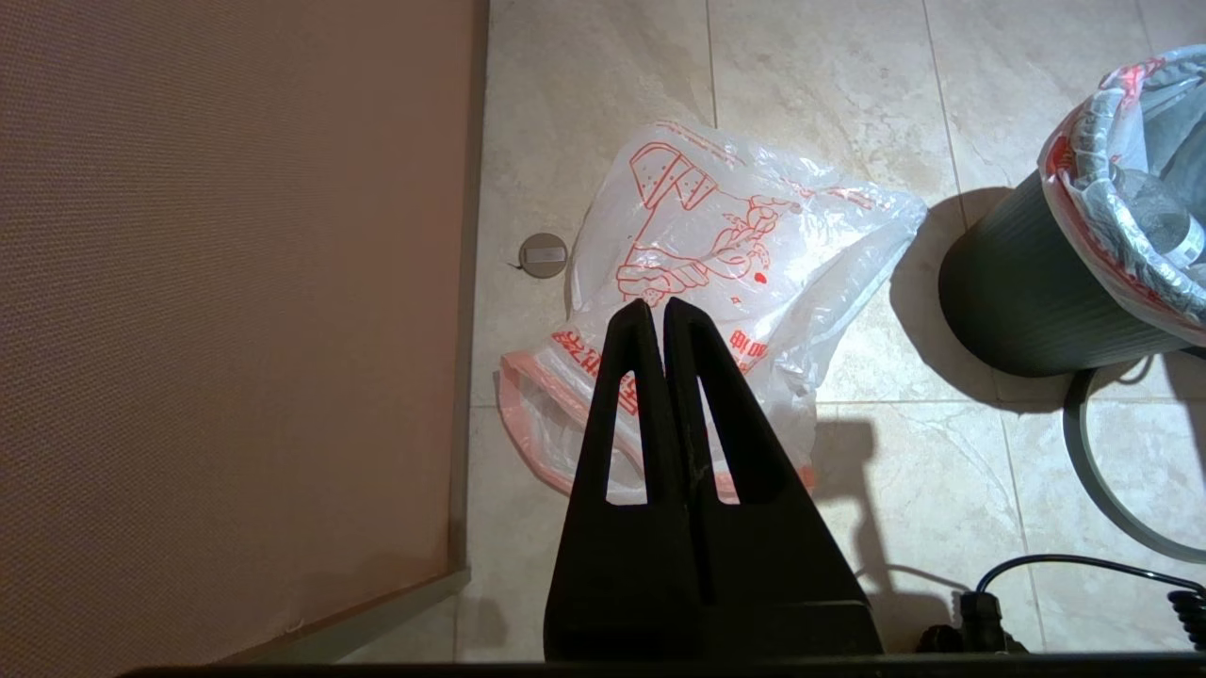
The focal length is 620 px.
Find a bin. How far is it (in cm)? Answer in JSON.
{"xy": [1017, 292], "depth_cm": 60.6}
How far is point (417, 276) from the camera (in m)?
0.531
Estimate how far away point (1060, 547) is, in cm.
65.5
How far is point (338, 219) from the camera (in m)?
0.395
